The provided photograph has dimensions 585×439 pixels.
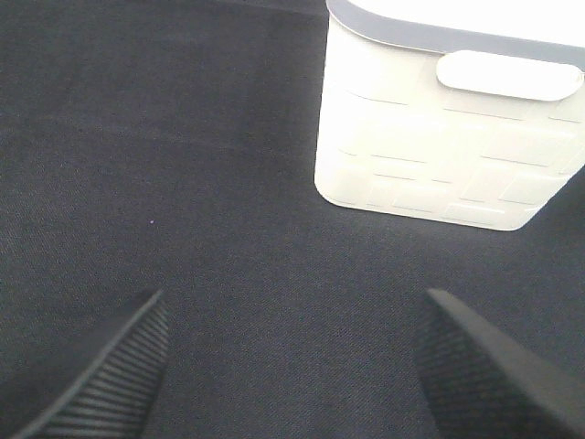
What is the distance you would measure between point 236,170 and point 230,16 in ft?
0.981

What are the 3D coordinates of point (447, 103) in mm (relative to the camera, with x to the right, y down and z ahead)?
(107, -69, 319)

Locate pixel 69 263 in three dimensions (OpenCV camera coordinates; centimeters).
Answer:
(-18.8, 5.1, 38.8)

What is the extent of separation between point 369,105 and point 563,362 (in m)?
0.259

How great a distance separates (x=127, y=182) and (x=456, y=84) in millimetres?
312

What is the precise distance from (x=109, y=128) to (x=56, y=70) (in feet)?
0.407

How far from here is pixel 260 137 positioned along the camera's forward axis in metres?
0.507

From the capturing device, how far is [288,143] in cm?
50.5

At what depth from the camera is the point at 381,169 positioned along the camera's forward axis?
0.388m

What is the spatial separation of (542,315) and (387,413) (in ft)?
0.552

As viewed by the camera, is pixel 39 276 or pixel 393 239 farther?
pixel 393 239

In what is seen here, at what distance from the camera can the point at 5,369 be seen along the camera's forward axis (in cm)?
33.1

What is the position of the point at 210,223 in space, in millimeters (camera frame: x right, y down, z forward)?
(-77, 19, 427)

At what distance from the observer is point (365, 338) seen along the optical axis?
36.9cm

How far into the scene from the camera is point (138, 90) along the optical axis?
0.537 metres

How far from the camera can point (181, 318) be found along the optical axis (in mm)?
367

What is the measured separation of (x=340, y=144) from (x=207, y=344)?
7.47 inches

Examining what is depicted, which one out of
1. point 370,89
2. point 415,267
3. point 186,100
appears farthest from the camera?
point 186,100

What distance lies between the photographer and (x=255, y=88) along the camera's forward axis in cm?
56.0

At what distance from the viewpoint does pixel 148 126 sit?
19.70 inches

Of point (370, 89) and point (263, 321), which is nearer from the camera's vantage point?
point (370, 89)

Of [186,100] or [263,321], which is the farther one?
[186,100]

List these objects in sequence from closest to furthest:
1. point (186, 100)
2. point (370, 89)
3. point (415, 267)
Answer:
point (370, 89) < point (415, 267) < point (186, 100)
